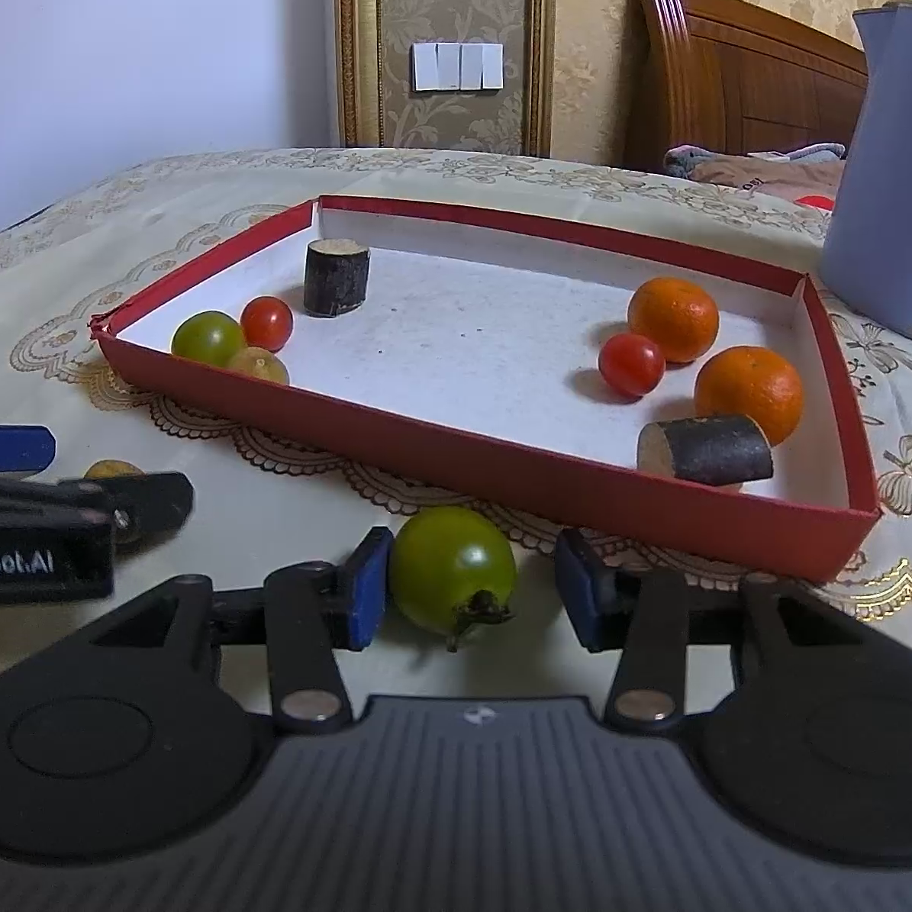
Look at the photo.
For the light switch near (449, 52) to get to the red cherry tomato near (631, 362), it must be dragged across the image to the right.
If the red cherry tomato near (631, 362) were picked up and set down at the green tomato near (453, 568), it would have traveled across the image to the left.
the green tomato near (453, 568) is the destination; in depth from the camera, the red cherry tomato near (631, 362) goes closer
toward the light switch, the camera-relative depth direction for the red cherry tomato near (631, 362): farther
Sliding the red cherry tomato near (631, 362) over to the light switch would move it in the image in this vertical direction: up.
